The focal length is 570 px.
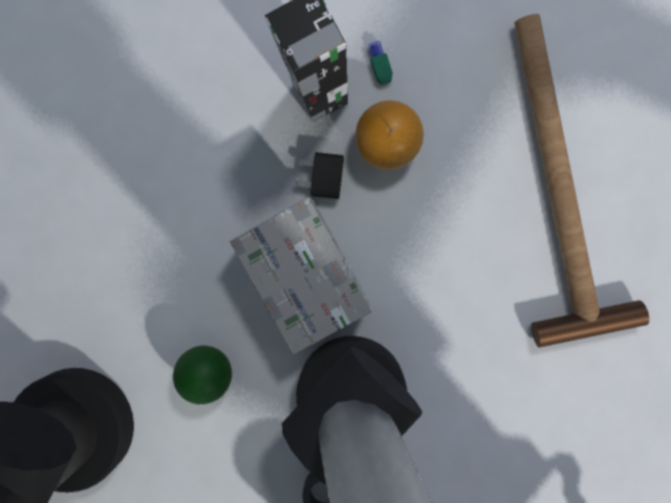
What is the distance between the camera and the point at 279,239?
524 millimetres

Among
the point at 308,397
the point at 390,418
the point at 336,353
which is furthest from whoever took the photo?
the point at 336,353

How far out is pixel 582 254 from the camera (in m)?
0.56

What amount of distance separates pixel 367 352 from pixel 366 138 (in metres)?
0.21

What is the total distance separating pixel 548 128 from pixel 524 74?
2.45 inches

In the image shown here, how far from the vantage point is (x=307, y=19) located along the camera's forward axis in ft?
1.29

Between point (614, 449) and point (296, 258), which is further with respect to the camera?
point (614, 449)

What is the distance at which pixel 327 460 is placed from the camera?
420 mm

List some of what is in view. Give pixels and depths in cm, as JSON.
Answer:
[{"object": "hammer", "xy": [565, 208], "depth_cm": 56.3}, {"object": "plug", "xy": [324, 175], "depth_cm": 57.0}, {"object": "ball", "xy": [202, 374], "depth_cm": 54.8}]

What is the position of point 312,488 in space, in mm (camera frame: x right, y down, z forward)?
(-24, 256, 609)

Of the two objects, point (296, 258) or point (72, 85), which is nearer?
point (296, 258)

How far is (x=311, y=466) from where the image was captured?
0.47 m

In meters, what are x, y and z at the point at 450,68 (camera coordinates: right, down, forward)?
(0.119, -0.189, 0.584)

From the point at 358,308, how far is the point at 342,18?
301 mm

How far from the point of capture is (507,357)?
23.47 inches

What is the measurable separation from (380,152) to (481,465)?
1.142ft

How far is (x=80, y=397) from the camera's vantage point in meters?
0.58

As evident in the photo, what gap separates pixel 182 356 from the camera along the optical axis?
0.56 metres
